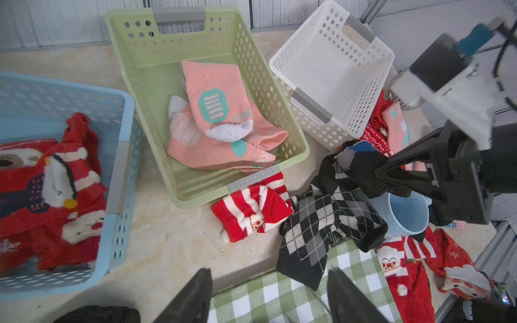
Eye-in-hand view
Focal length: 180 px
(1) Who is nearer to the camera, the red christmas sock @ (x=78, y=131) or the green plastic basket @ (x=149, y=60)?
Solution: the red christmas sock
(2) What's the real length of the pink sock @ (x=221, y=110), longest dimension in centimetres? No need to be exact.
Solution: That's around 12 cm.
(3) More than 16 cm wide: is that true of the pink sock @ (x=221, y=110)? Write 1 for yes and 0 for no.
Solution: 0
